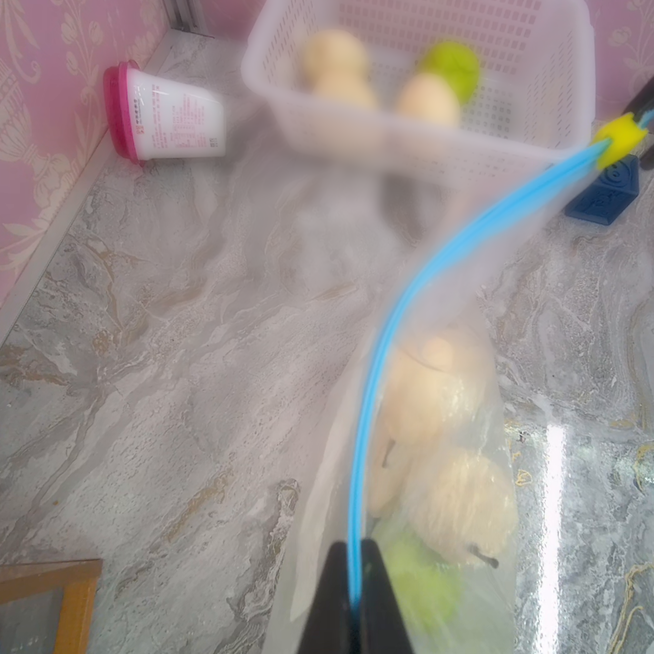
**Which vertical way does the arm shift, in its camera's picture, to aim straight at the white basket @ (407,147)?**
up

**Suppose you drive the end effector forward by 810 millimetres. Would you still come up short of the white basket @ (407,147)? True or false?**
false

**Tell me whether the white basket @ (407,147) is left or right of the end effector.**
right

